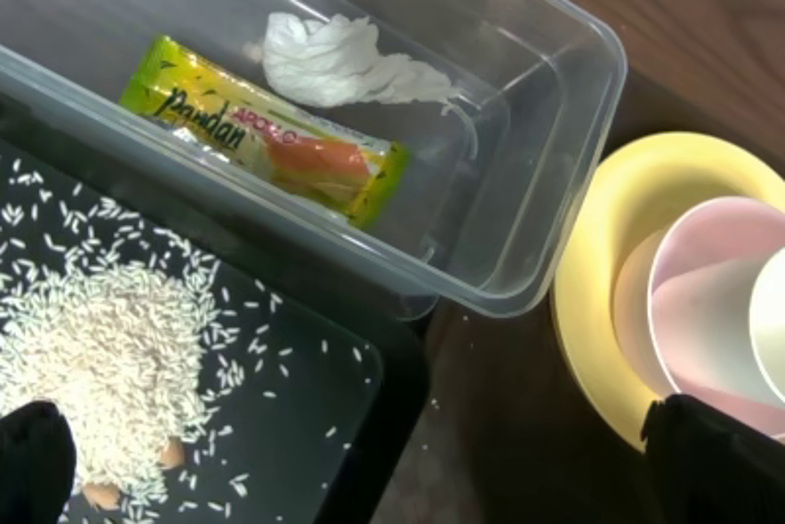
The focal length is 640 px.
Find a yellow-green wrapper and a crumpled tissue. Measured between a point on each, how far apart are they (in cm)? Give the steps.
Yellow-green wrapper: pixel (261, 128), depth ≈ 30.8 cm
Crumpled tissue: pixel (340, 59), depth ≈ 30.4 cm
Difference across the image ≈ 5.0 cm
Depth difference = 30.8 - 30.4 = 0.4 cm
Distance = sqrt(difference across the image^2 + depth difference^2) = sqrt(5.0^2 + 0.4^2) = 5.0 cm
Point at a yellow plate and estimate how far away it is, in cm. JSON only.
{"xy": [607, 285], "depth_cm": 34.9}
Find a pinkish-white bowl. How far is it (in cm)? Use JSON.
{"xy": [695, 305], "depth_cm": 30.1}
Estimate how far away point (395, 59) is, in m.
0.318
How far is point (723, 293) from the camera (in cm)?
28.8
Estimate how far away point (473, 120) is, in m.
0.347
